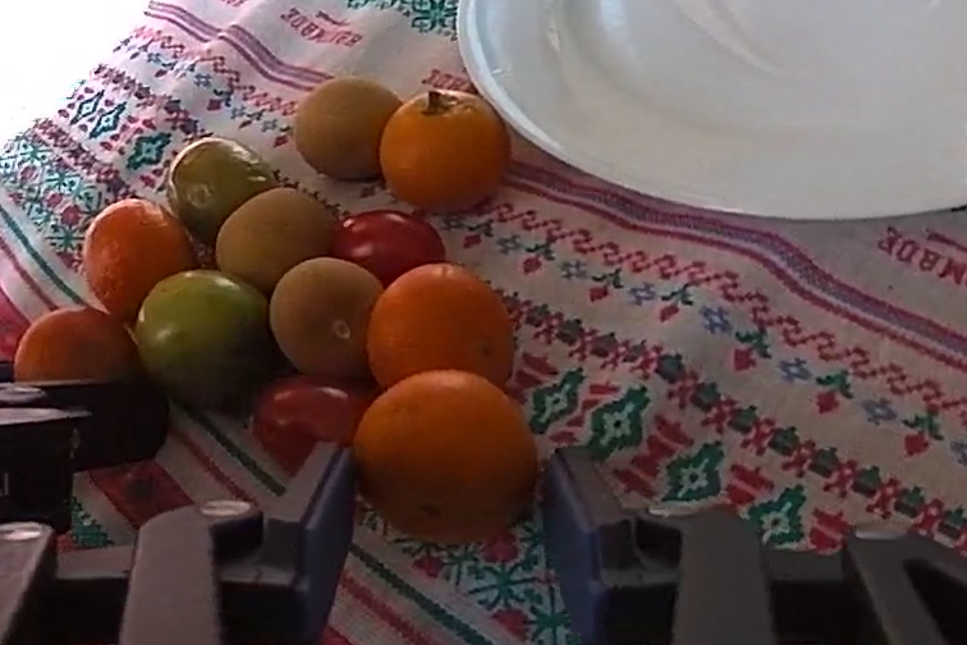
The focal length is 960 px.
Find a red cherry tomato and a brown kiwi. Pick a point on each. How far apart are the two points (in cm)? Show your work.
Red cherry tomato: pixel (298, 414), depth ~ 18.3 cm
Brown kiwi: pixel (326, 298), depth ~ 19.5 cm
Gap across the image ~ 2.2 cm
Depth gap = 19.5 - 18.3 = 1.2 cm
Total distance = sqrt(gap across the image**2 + depth gap**2) = sqrt(2.2**2 + 1.2**2) = 2.5 cm
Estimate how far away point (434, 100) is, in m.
0.22
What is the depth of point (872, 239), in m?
0.19
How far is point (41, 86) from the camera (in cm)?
32.9
